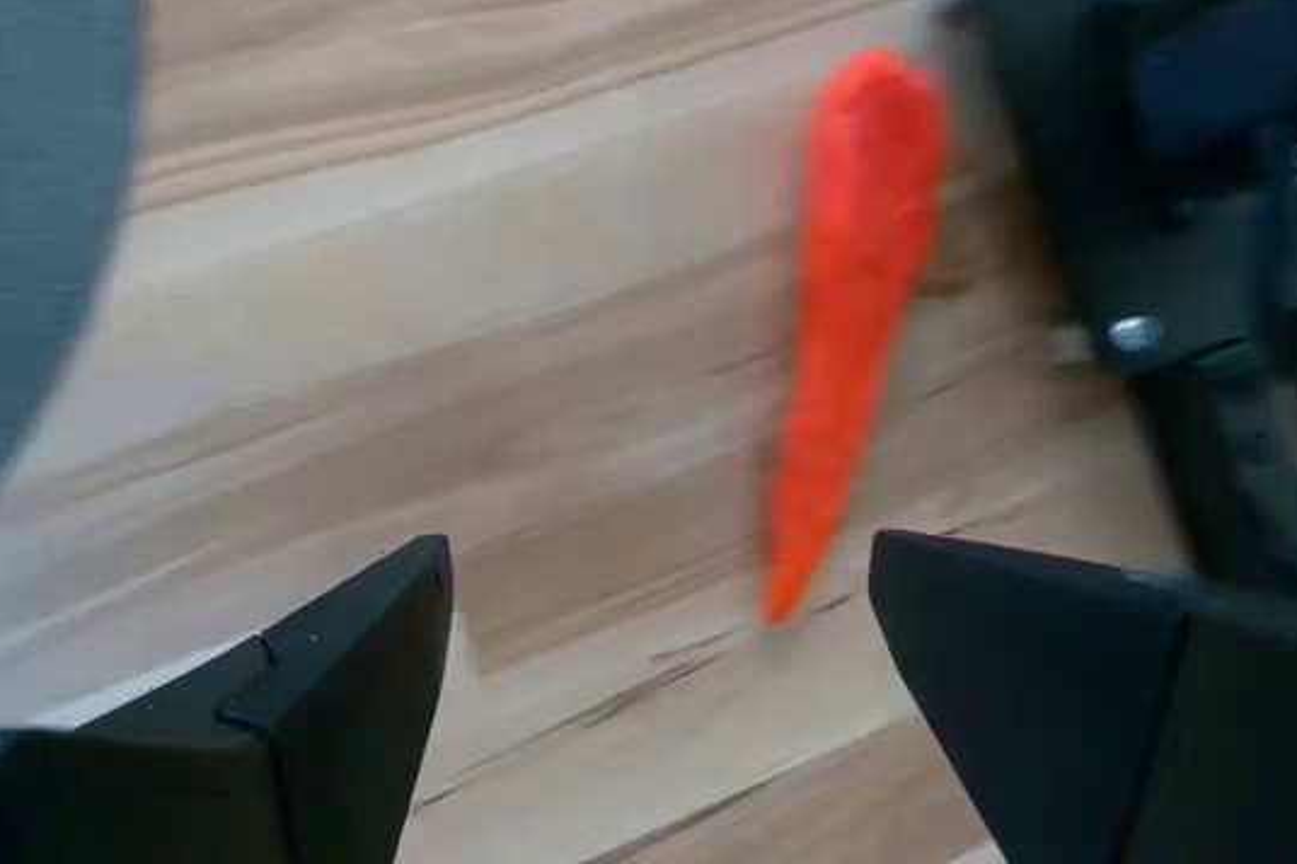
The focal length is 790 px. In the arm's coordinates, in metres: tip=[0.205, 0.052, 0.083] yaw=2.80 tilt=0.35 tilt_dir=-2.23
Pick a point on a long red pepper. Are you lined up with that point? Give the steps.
Long red pepper: at (877, 117)
Spot straight below the gripper: (589, 486)
Gap right in the image ≈ 0.074 m
Gap up in the image ≈ 0.100 m
Image right, in the arm's axes = (cos(yaw), sin(yaw)) = (cos(2.80), sin(2.80)) = (-0.942, 0.335)
Image up, in the arm's axes = (-sin(yaw), cos(yaw)) = (-0.335, -0.942)
Move = gap right × image right + gap up × image up = 0.074 × (-0.942, 0.335) + 0.100 × (-0.335, -0.942) = (-0.103, -0.069) m
Goal = tip + move = (0.205, 0.052) + (-0.103, -0.069) = (0.102, -0.017) m
Distance to move = √((-0.103)² + (-0.069)²) = 0.124 m
Lined up (within 0.02 m)? 0.124 ≥ 0.02, so no
